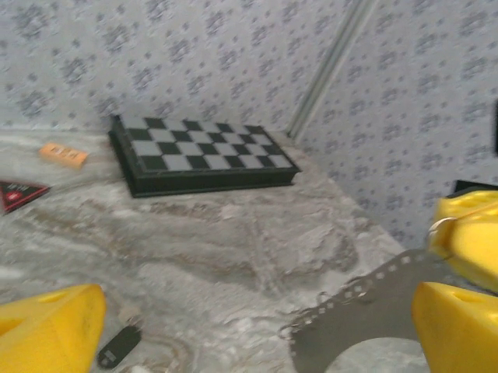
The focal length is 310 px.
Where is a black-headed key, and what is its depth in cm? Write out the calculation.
Pixel: (120, 346)
Opposite edges: (111, 340), (126, 355)
Size in the image = sqrt((126 - 111)^2 + (355 - 340)^2) = 21 px
Actual size ≈ 2.1 cm
Depth = focal length * actual size / size in the image = 310 * 2.1 / 21 = 31.0 cm
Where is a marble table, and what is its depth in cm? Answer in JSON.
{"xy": [233, 233], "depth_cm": 50.1}
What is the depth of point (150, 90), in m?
0.60
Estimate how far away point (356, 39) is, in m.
0.78
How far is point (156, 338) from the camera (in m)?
0.33
